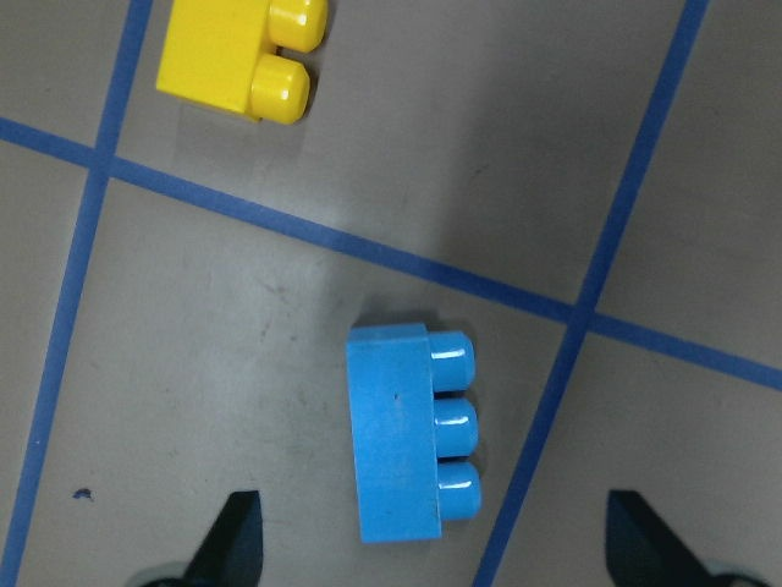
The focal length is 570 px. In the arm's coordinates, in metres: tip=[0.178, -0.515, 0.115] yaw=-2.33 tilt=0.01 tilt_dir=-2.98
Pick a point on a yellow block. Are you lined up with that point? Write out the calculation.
Yellow block: pixel (221, 61)
Spot straight below the gripper: (421, 400)
Error right in the picture ≈ -0.079 m
Error up in the picture ≈ 0.144 m
Picture right, in the arm's axes = (cos(yaw), sin(yaw)) = (cos(-2.33), sin(-2.33)) = (-0.688, -0.725)
Picture up, in the arm's axes = (-sin(yaw), cos(yaw)) = (0.725, -0.688)
Move = error right · picture right + error up · picture up = -0.079 · (-0.688, -0.725) + 0.144 · (0.725, -0.688) = (0.159, -0.042) m
Target = tip + move = (0.178, -0.515) + (0.159, -0.042) = (0.337, -0.557) m
Distance to move = √(0.159² + (-0.042)²) = 0.164 m
Lined up (within 0.02 m)? 0.164 ≥ 0.02, so no
